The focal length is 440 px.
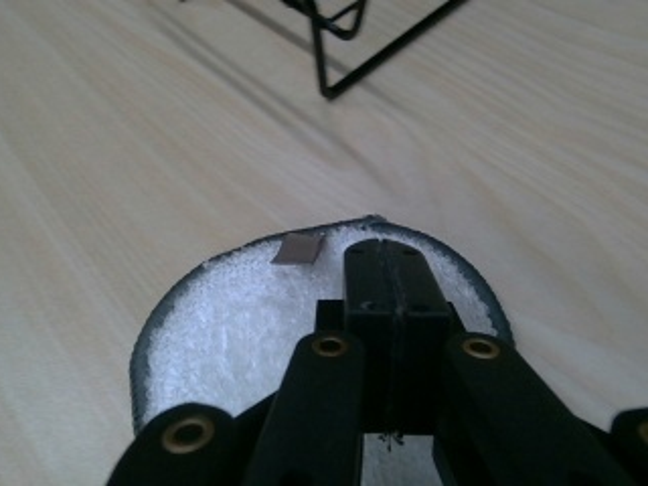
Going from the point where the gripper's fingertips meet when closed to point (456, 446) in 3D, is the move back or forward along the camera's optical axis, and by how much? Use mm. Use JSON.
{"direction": "back", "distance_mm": 48}

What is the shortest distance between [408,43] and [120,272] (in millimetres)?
145

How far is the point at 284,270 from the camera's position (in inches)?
4.62

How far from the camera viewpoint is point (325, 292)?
4.36 inches

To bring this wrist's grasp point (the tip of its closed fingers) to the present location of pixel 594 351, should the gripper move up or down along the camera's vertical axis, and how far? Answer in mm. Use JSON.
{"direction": "down", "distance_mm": 23}

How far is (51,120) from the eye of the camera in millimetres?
183

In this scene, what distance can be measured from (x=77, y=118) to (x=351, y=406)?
179 millimetres

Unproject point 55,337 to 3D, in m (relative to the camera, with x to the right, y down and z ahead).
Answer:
(-0.082, 0.029, 0.137)

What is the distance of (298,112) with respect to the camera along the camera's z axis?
172mm

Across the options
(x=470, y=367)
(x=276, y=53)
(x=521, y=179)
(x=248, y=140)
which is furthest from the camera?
(x=276, y=53)

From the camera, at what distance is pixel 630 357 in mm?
117

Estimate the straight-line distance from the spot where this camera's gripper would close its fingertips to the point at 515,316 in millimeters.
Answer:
48

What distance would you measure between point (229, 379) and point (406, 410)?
0.041 metres

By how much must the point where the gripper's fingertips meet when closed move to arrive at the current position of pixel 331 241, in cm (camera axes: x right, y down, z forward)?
(-1.0, -0.7, 1.1)

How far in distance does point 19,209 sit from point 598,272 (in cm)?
19.7

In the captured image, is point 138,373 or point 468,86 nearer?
point 138,373

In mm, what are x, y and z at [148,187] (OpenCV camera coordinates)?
(-64, -20, 162)

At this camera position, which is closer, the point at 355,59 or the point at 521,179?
the point at 521,179

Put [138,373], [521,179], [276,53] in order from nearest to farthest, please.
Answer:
[138,373] → [521,179] → [276,53]

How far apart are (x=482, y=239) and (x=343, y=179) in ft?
0.169

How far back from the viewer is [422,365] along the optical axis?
0.074m

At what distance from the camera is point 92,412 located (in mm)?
125

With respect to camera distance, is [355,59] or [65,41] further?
[65,41]

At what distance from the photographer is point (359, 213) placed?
0.148 meters

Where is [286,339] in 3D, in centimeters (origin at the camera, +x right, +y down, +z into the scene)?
(-0.9, 2.2, 10.3)

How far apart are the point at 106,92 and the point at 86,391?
12.6cm

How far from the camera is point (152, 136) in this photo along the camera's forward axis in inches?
6.83
